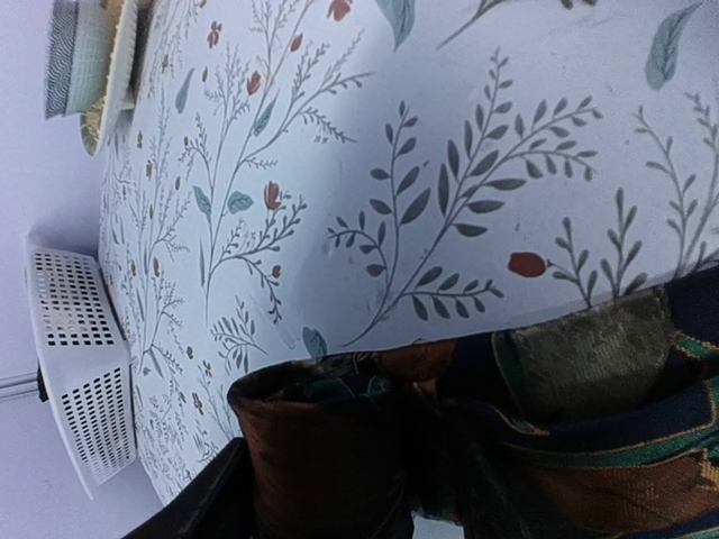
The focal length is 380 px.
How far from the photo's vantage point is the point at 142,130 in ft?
0.870

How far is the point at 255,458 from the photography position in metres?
0.079

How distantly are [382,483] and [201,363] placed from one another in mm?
174

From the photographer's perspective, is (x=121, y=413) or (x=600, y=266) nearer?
(x=600, y=266)

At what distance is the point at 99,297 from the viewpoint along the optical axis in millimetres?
401

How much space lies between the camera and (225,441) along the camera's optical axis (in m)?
0.221

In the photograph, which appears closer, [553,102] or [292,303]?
[553,102]

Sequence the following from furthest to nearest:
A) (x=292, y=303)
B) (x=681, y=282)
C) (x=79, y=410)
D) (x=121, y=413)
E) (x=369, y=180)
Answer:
(x=121, y=413) > (x=79, y=410) > (x=292, y=303) > (x=369, y=180) > (x=681, y=282)

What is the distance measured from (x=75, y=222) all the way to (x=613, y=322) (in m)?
0.574

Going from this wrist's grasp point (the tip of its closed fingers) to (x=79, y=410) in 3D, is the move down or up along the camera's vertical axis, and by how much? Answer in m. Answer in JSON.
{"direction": "down", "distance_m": 0.109}

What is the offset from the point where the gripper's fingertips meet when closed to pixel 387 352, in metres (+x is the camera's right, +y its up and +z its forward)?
(0.009, 0.025, 0.019)

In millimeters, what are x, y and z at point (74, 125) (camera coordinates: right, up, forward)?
(-334, 165, 350)

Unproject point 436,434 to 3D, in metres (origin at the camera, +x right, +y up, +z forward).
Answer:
(0.022, -0.047, 0.098)

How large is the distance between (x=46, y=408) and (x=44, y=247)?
0.341m

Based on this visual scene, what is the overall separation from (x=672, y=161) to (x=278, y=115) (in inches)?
5.24

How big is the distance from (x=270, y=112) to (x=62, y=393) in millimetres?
355

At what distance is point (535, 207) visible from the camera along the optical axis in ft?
0.270

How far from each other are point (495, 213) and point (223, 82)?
151 mm

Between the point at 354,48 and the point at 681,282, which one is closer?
the point at 681,282

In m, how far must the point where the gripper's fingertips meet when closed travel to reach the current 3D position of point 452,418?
0.027

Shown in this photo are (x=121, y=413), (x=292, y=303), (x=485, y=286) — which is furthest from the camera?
(x=121, y=413)

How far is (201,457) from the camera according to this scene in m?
0.263

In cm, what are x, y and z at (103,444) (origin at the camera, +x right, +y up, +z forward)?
(-33.3, -23.8, 39.2)

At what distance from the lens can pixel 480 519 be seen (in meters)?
0.075

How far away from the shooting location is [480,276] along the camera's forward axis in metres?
0.095

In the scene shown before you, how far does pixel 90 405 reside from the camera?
1.110ft

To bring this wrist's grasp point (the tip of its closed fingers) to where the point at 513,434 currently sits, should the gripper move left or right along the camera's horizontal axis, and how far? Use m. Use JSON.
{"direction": "right", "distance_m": 0.035}
